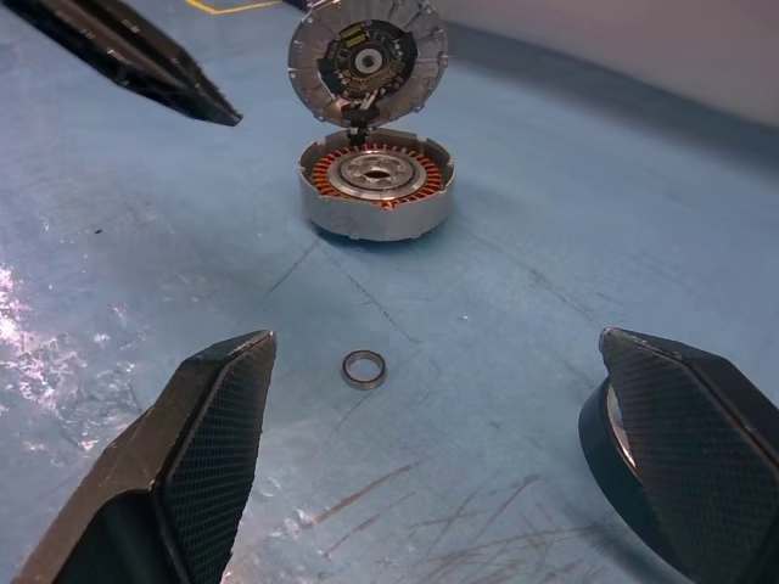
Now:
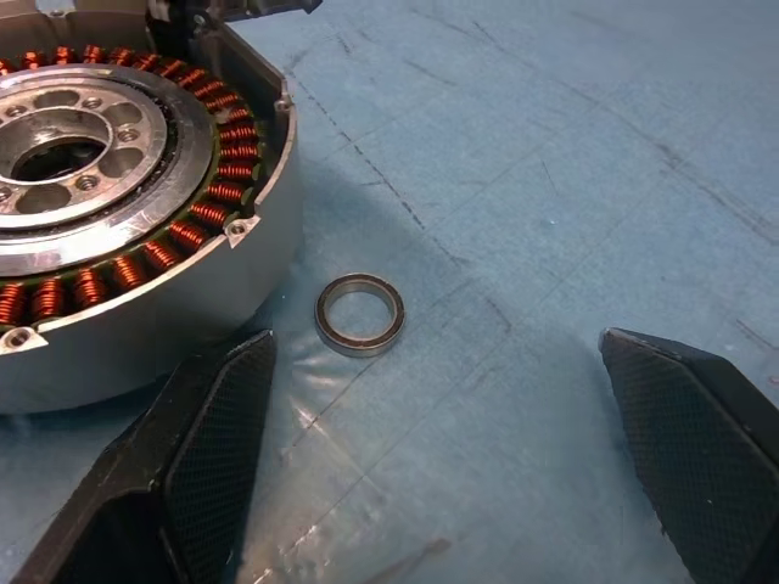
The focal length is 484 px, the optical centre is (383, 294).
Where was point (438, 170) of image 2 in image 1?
[403, 294]
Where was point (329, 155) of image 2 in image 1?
[342, 289]
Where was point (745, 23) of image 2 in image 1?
[592, 188]
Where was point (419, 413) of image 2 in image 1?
[396, 412]
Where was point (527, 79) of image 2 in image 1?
[454, 236]
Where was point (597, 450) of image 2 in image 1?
[484, 425]
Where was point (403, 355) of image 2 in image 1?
[387, 387]
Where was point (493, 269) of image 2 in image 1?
[432, 344]
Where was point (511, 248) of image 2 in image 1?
[443, 333]
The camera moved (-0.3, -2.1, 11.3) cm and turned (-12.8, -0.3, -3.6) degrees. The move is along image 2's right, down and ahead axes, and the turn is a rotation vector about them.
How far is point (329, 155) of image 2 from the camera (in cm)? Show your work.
Match in image 1: (342, 289)
Lens distortion: small
Without the rotation = (342, 289) rotated by (12.8, 0.3, 3.6) degrees = (347, 176)
Parallax in y = 176 - 155 = 21 px
Pixels from centre = 176 - 294 = -118 px
Depth = (focal length * move down - pixels from centre * move ahead) / parallax = (484 * (-2.1) - (-118) * 11.3) / 21 = (-1016.4 - (-1333.4)) / 21 = 317 / 21 = 15.1 cm
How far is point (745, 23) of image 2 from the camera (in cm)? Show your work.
Match in image 1: (592, 188)
Lens distortion: small
Without the rotation = (592, 188) rotated by (12.8, 0.3, 3.6) degrees = (621, 81)
Parallax in x = 621 - 745 = -124 px
Pixels from centre = 621 - 383 = 238 px
Depth = (focal length * move right - pixels from centre * move ahead) / parallax = (484 * (-0.3) - 238 * 11.3) / (-124) = (-145.2 - 2689.4) / (-124) = -2834.6 / (-124) = 22.9 cm
